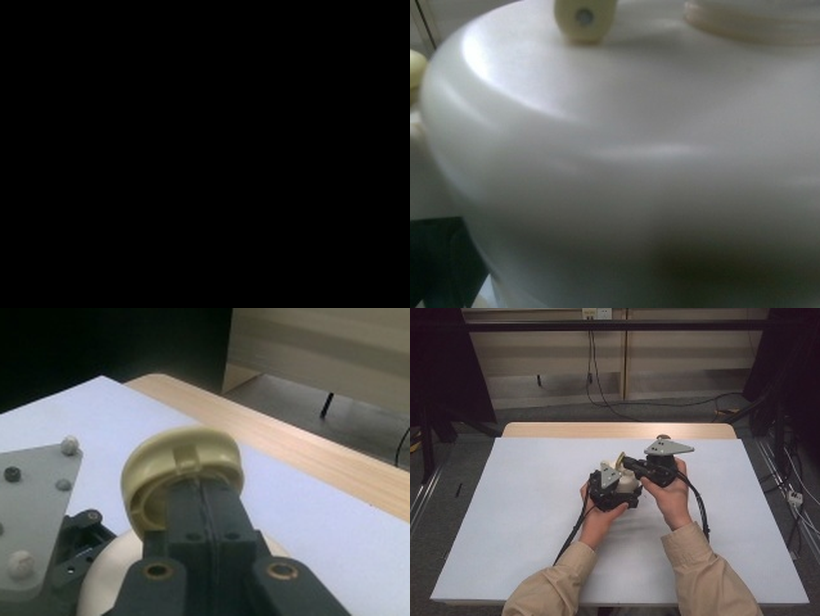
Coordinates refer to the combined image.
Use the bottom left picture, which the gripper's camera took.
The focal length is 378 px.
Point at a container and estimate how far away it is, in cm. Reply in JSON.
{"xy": [113, 575], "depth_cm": 11.4}
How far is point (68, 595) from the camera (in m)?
0.146
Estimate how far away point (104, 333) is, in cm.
91.0
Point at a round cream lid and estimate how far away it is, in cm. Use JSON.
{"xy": [179, 465], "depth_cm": 10.0}
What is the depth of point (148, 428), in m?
0.429
